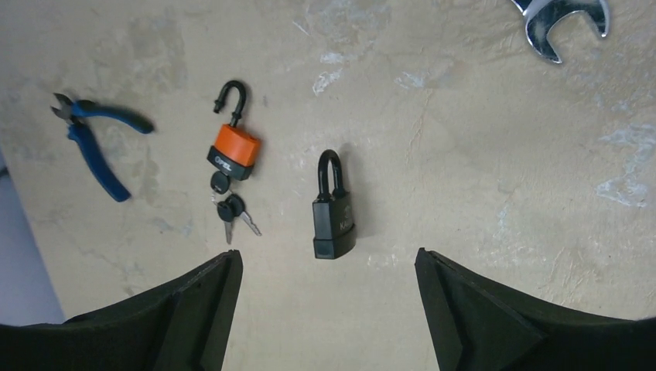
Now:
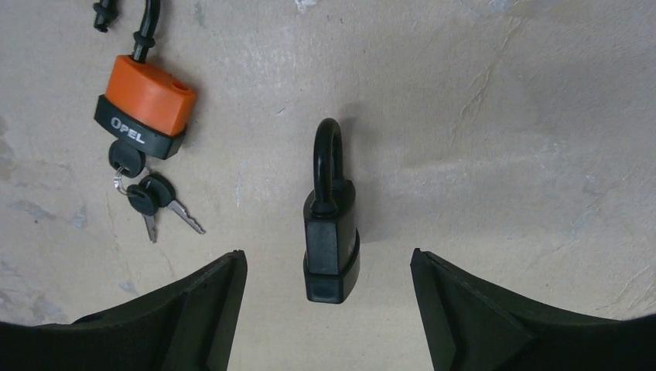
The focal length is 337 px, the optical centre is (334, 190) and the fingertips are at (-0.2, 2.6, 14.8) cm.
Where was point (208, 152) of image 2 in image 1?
[266, 179]
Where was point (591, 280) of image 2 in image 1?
[526, 262]
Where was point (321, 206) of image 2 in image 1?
[322, 196]
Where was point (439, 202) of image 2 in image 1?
[406, 204]
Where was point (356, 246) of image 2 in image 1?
[351, 230]
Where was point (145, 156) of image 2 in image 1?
[230, 180]
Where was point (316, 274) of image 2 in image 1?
[318, 239]
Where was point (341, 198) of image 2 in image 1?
[338, 195]
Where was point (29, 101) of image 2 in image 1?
[174, 154]
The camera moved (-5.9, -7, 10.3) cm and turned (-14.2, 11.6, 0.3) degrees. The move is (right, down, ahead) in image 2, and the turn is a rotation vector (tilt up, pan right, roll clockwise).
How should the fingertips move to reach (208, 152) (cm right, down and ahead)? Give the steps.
Same point in image 1: (266, 179)
Lens distortion: small
Without the rotation = (266, 179) rotated by (14.2, -11.6, -0.3) degrees = (186, 90)
Shift in y = 90 - 152 = -62 px
Pixels from centre = 90 - 190 = -100 px
Depth = (focal length * move down - pixels from centre * move ahead) / shift = (337 * (-7) - (-100) * 10.3) / (-62) = (-2359 - (-1030)) / (-62) = -1329 / (-62) = 21.4 cm
Right of the camera = (x - centre x) * depth / focal length = (208 - 334) * 21.4 / 337 = -8.0 cm
Down from the camera = (y - centre y) * depth / focal length = (152 - 190) * 21.4 / 337 = -2.4 cm
From the fingertips = (right, down, depth) - fingertips = (-8.0, -2.4, 21.4) - (-0.2, 2.6, 14.8) = (-7.8, -5.0, 6.6) cm
Would closing now pinch that exact spot? no
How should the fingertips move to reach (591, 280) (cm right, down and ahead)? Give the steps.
Same point in image 1: (526, 262)
Lens distortion: small
Without the rotation = (526, 262) rotated by (14.2, -11.6, -0.3) degrees = (441, 174)
Shift in x = 441 - 591 = -150 px
Pixels from centre = 441 - 334 = 107 px
Depth = (focal length * move right - pixels from centre * move ahead) / shift = (337 * (-5.9) - 107 * 10.3) / (-150) = (-1988.3 - 1102.1) / (-150) = -3090.4 / (-150) = 20.6 cm
Right of the camera: about 16.0 cm
Down from the camera: about 5.6 cm
From the fingertips = (right, down, depth) - fingertips = (16.0, 5.6, 20.6) - (-0.2, 2.6, 14.8) = (16.2, 3.0, 5.8) cm
Would closing now pinch that exact spot? no
